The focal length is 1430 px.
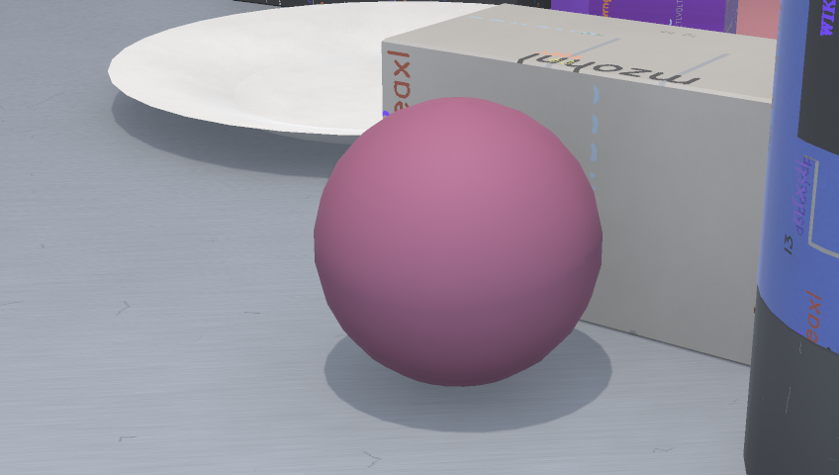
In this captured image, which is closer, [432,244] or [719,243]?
[432,244]

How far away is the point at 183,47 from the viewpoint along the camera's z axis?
61.3 centimetres

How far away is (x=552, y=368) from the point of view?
346mm

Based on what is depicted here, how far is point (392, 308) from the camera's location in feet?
1.00

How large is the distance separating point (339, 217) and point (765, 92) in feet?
0.34

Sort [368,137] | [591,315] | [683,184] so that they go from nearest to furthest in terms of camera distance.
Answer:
[368,137]
[683,184]
[591,315]

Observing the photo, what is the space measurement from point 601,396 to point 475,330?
0.04 meters

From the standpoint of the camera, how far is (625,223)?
0.35 m

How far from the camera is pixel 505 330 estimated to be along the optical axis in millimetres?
307

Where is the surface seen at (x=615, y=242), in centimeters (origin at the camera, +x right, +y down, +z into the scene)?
(4.9, 0.1, 35.8)

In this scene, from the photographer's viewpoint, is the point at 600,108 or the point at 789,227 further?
the point at 600,108

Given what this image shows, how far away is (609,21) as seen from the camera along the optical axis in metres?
0.40

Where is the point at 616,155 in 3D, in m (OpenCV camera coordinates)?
(0.048, -0.020, 0.351)

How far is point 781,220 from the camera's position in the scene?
0.27 metres

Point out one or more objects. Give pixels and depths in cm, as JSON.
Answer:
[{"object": "ball", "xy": [458, 241], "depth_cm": 29.9}]

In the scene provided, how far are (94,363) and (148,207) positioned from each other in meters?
0.12

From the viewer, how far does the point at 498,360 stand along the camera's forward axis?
0.31 meters

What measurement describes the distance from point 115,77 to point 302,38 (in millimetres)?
120
